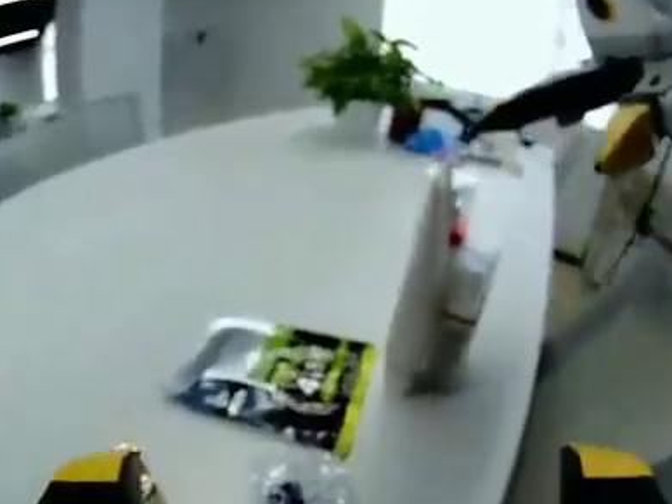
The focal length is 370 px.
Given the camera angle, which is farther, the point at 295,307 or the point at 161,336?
the point at 295,307

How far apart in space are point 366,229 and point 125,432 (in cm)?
41.5

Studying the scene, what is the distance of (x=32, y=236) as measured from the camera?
1.609ft

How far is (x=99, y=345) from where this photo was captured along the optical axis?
299 millimetres

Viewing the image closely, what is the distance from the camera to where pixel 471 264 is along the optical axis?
0.779 feet

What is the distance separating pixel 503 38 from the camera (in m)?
1.82

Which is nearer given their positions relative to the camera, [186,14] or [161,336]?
[161,336]

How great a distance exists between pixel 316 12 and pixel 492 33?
1.19m

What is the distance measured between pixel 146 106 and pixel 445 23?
218.8cm

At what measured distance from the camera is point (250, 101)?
2.73 m

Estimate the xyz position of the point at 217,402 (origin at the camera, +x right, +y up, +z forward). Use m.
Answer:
(-0.093, -0.115, 0.258)

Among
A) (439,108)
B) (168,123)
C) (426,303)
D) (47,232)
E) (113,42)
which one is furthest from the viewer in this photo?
(168,123)

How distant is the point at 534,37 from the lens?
173.0 cm

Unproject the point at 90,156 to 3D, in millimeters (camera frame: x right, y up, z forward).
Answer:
(-1211, 513, 1498)

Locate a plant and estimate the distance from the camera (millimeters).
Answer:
[357, 70], 973 millimeters

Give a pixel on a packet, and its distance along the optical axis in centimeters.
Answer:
(276, 383), 28.0 centimeters

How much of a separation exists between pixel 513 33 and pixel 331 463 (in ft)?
7.94

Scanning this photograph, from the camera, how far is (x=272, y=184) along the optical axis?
0.69 m

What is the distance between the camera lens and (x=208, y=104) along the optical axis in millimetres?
2870
